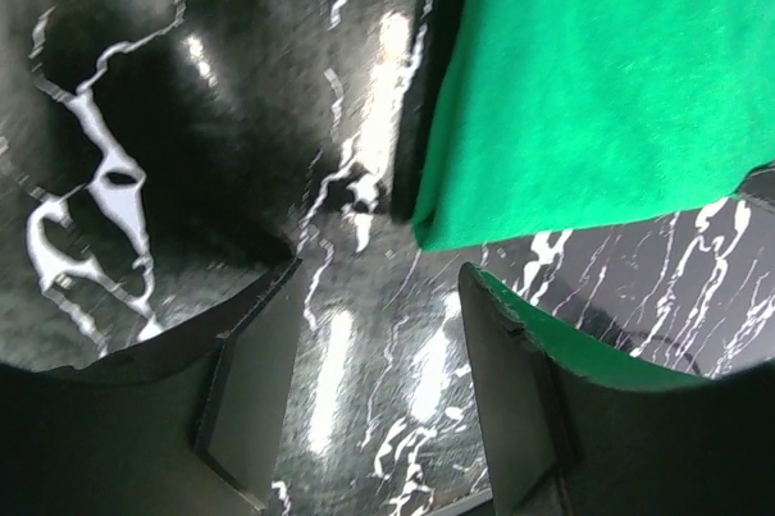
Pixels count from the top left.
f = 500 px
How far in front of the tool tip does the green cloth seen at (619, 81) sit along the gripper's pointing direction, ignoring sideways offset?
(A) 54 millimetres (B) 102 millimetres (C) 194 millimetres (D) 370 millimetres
A
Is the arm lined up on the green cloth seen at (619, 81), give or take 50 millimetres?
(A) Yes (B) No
B
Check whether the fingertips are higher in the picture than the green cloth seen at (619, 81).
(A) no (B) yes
A
